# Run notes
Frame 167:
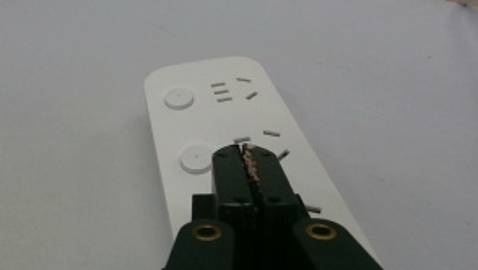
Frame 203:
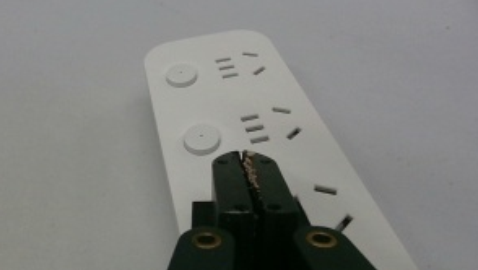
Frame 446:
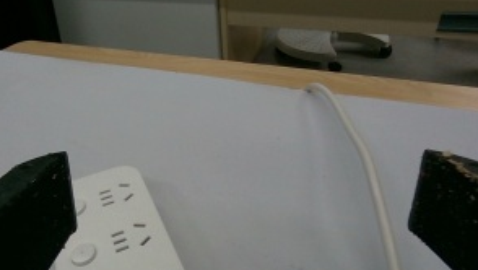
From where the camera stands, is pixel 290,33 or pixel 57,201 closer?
Between pixel 290,33 and pixel 57,201, the one closer to the camera is pixel 57,201.
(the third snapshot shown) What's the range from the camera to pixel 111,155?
In camera coordinates, pixel 111,155 has a depth of 12.7 inches.
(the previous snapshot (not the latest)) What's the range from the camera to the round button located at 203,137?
The camera sees the round button located at 203,137 at a depth of 5.5 inches.
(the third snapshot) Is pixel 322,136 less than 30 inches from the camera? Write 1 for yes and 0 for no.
1
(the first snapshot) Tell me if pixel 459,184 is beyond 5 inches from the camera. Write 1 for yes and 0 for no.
1
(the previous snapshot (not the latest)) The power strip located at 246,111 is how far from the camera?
The z-distance from the camera to the power strip located at 246,111 is 5.9 inches.
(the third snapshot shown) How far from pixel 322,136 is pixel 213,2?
The vector from pixel 213,2 to pixel 322,136 has a length of 46.5 inches.
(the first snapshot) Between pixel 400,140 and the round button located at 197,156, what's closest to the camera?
Looking at pixel 400,140 and the round button located at 197,156, the camera sits closer to the round button located at 197,156.
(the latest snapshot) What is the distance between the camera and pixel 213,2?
The distance from the camera to pixel 213,2 comes out to 54.8 inches.
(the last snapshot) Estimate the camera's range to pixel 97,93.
Pixel 97,93 has a depth from the camera of 16.9 inches.
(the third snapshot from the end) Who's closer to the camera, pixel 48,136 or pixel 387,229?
Out of pixel 48,136 and pixel 387,229, closest to the camera is pixel 387,229.
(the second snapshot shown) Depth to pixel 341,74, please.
The depth of pixel 341,74 is 8.6 inches.
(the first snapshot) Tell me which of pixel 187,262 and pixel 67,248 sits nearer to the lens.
Depth-wise, of pixel 187,262 and pixel 67,248, the nearer is pixel 187,262.
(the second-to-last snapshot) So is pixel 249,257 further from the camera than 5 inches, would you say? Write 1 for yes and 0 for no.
0
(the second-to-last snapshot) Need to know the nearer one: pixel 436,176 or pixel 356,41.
Out of pixel 436,176 and pixel 356,41, closest to the camera is pixel 436,176.
